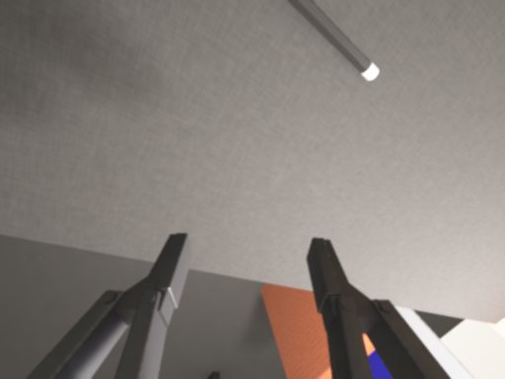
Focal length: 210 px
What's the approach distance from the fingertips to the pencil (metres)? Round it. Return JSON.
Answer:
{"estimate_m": 0.12}
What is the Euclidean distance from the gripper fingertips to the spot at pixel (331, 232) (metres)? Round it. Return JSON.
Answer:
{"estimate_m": 0.18}
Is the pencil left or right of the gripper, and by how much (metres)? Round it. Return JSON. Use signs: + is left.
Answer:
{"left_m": -0.06}
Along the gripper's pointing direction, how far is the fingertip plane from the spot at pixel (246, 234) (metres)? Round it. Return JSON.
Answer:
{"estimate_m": 0.09}
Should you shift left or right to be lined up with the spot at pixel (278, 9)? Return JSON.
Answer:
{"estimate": "right"}
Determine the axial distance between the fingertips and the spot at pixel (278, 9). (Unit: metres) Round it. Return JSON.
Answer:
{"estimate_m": 0.12}
